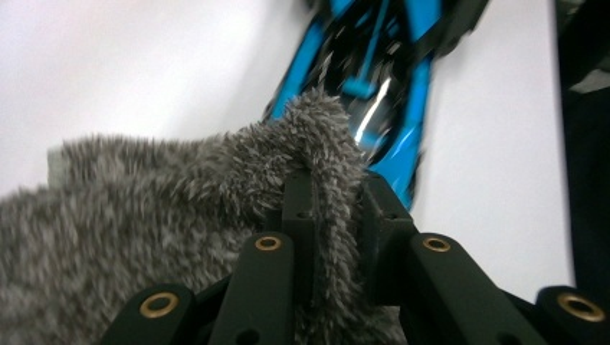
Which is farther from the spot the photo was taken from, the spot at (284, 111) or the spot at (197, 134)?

The spot at (197, 134)

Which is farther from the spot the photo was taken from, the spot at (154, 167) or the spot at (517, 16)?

The spot at (517, 16)

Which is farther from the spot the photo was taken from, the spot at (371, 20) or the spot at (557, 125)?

The spot at (557, 125)

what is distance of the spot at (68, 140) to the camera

14.0 cm

